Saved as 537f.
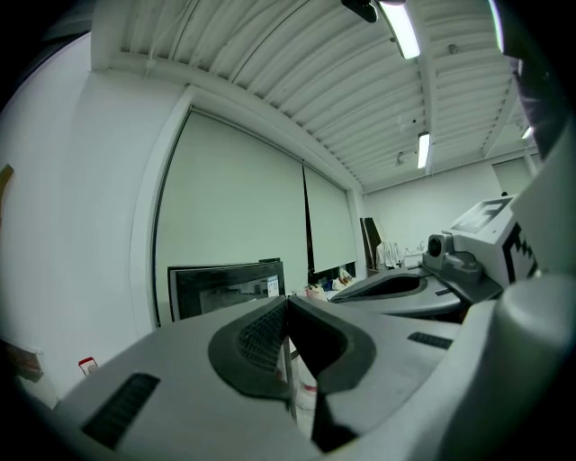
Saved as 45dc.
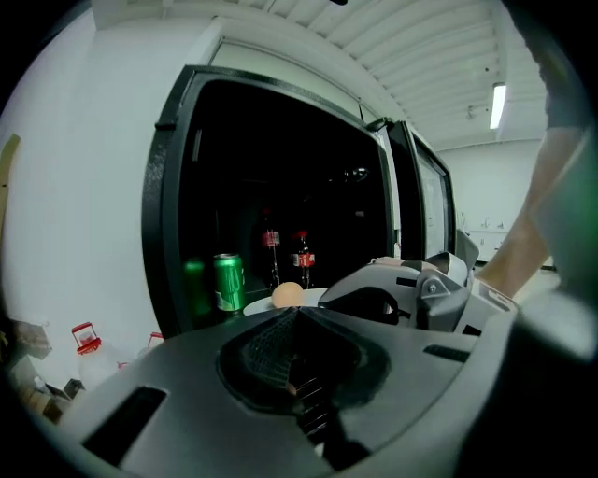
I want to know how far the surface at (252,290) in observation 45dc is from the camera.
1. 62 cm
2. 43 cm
2
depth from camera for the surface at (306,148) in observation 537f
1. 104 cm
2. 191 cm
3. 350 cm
2
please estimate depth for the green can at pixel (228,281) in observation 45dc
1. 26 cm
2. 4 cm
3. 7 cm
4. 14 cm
1
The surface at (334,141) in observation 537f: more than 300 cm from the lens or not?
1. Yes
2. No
2
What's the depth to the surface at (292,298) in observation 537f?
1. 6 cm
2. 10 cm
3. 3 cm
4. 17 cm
2
